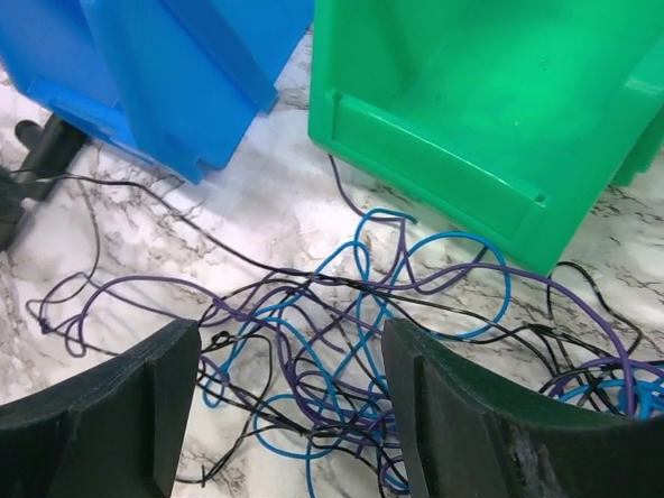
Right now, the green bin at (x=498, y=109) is fourteen centimetres from the gripper tips.
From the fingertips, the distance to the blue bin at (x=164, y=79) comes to thirteen centimetres.
